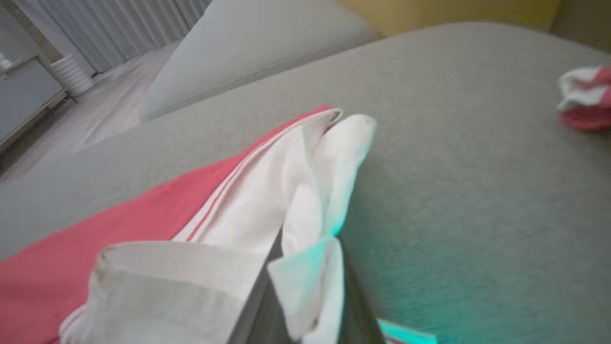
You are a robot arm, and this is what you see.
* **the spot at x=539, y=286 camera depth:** 9.3cm
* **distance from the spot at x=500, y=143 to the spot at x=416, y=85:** 8.8cm
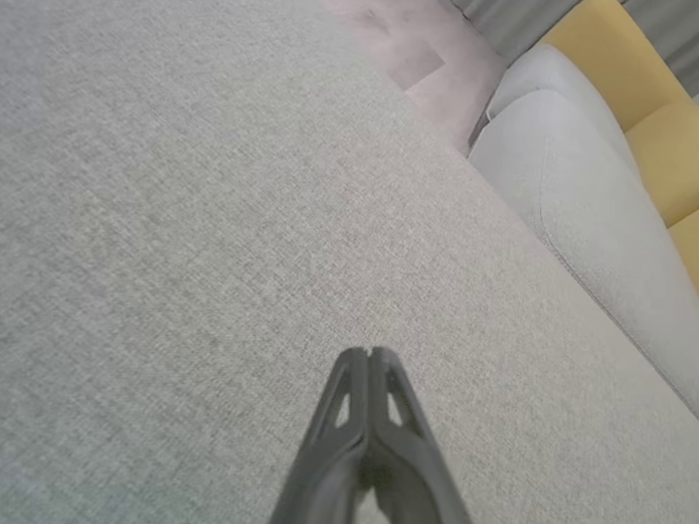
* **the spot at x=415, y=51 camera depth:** 203.7cm
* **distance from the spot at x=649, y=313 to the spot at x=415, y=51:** 166.0cm
